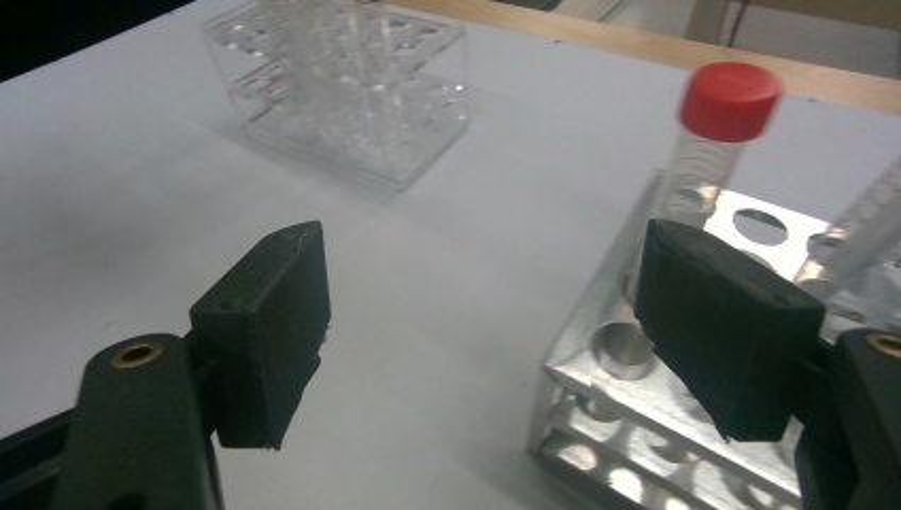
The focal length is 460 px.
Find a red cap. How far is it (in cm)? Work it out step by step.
Location: (734, 92)
Endpoints: (690, 88), (768, 114)
Apparent span = √((768 − 690)² + (114 − 88)²) = 82 px
Physical span ≈ 1.9 cm
Depth = focal length × physical span ÷ apparent span = 460 × 1.9 ÷ 82 = 10.7 cm
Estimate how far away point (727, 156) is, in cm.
12.2
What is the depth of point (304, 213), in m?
0.283
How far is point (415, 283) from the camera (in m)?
0.244
